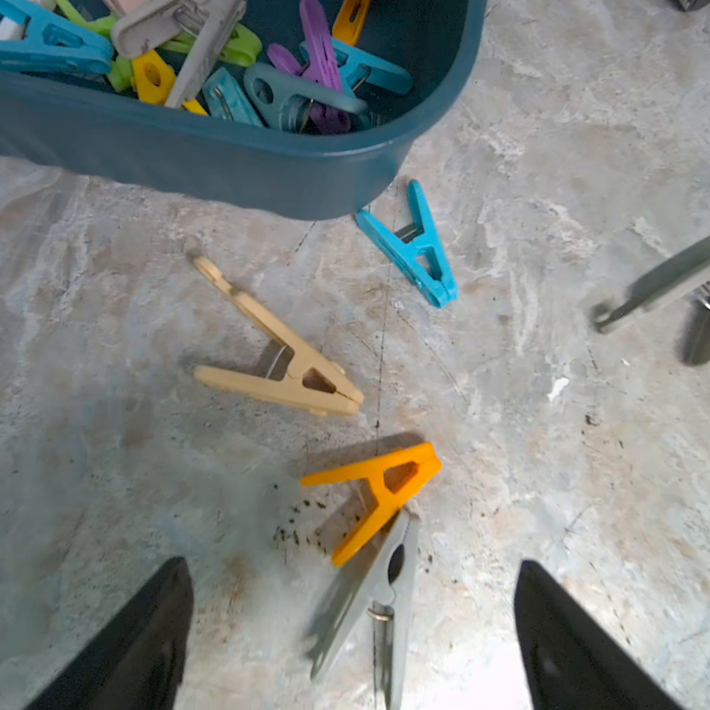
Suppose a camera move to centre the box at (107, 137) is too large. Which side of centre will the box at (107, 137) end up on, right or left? right
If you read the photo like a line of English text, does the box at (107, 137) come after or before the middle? before
